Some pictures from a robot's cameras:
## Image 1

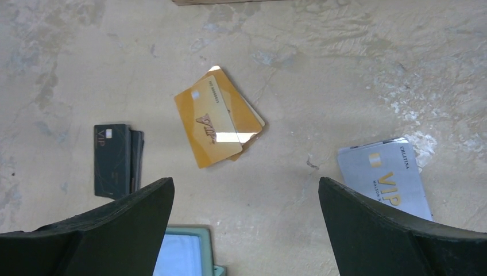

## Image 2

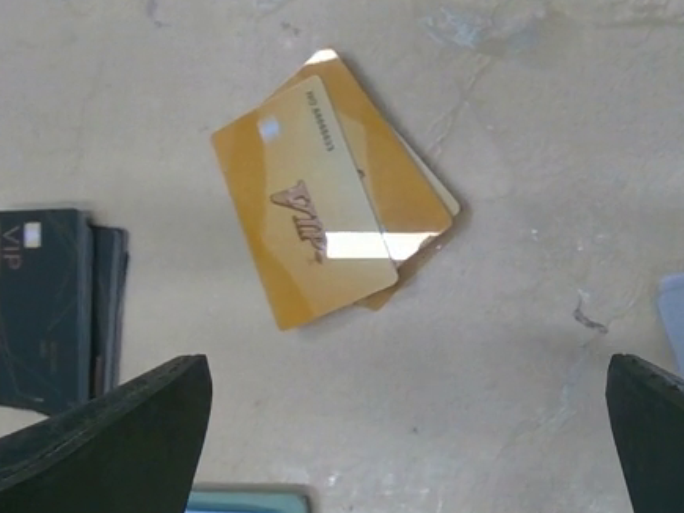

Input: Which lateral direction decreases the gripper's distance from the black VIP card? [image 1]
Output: left
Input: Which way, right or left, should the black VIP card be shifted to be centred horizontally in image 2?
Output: right
